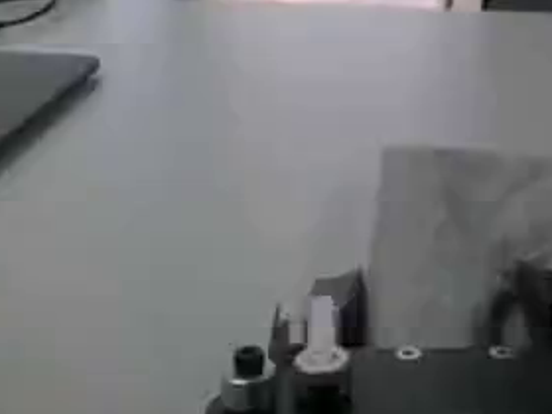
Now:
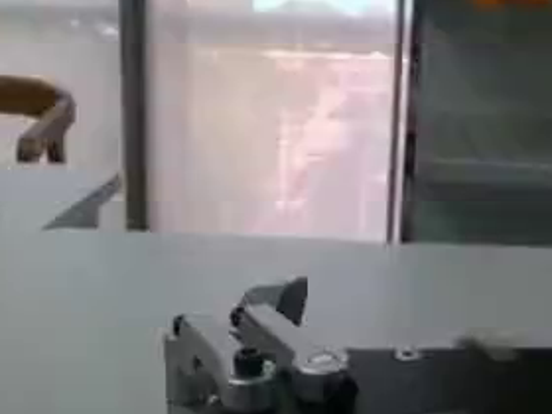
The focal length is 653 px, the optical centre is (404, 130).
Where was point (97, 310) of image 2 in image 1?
[272, 56]
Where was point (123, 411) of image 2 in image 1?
[348, 123]
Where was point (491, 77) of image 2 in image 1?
out of view
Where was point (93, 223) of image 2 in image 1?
[206, 5]
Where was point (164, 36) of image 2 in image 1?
out of view
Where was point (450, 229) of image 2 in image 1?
hidden
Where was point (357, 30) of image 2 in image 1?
out of view
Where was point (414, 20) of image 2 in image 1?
out of view
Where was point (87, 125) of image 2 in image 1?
out of view
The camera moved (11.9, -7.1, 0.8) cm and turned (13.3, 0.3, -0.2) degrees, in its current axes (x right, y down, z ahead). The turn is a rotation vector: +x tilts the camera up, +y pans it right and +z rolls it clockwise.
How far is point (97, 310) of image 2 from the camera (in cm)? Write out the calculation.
In image 1: (272, 56)
Lens distortion: small
Without the rotation = (272, 56) rotated by (-13.3, -0.3, 0.2) degrees = (268, 208)
Disparity in x = 268 − 97 = 171 px
Pixels from centre = 268 − 404 = -136 px
Depth = (focal length × move right − pixels from centre × move ahead) ÷ disparity = (653 × 11.9 − (-136) × 0.8) ÷ 171 = (7770.7 − (-108.8)) ÷ 171 = 7879.5 ÷ 171 = 46.1 cm
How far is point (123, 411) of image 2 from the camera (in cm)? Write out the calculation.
In image 1: (348, 123)
Lens distortion: small
Without the rotation = (348, 123) rotated by (-13.3, -0.3, 0.2) degrees = (343, 277)
Disparity in x = 343 − 123 = 220 px
Pixels from centre = 343 − 404 = -61 px
Depth = (focal length × move right − pixels from centre × move ahead) ÷ disparity = (653 × 11.9 − (-61) × 0.8) ÷ 220 = (7770.7 − (-48.8)) ÷ 220 = 7819.5 ÷ 220 = 35.5 cm
